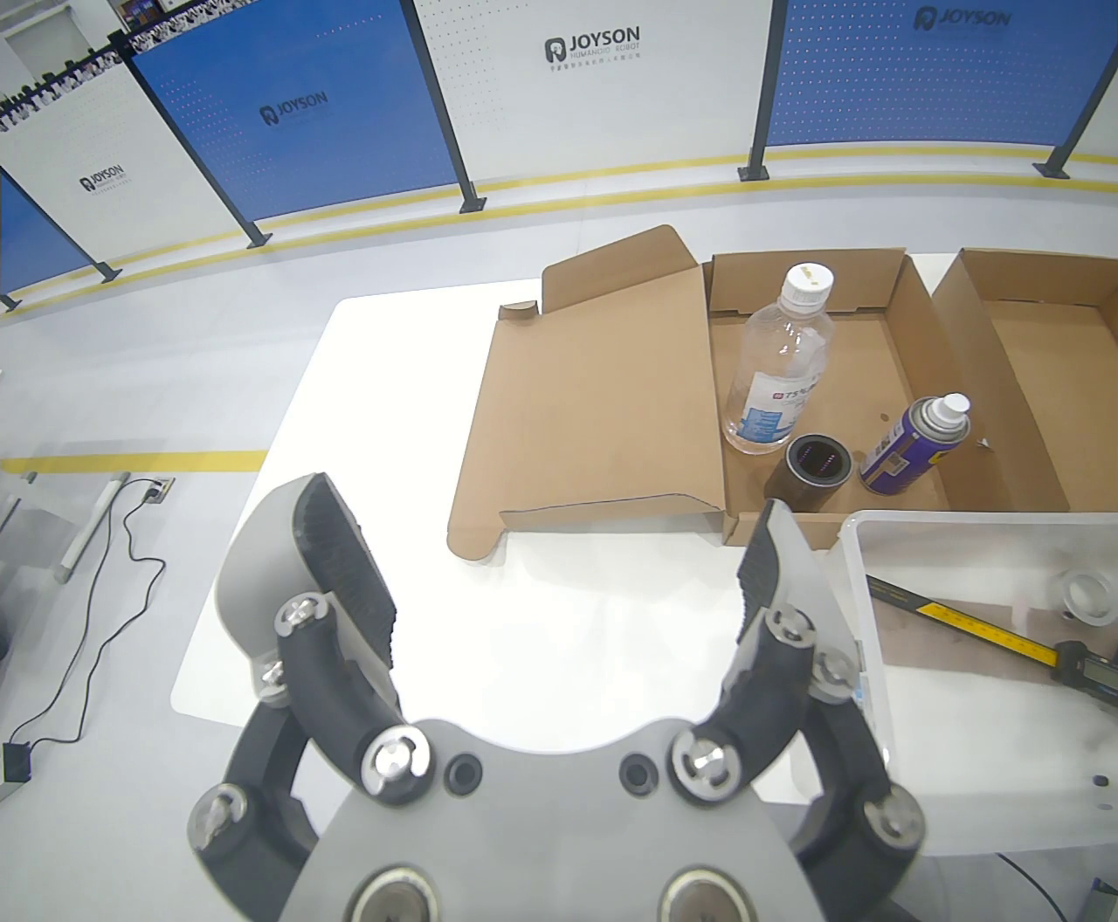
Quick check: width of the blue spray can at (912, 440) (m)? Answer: 0.043 meters
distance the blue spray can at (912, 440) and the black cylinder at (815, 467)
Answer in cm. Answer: 7.1 centimeters
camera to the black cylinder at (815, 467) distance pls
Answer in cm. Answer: 34.3 centimeters
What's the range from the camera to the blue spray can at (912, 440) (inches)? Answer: 12.3 inches
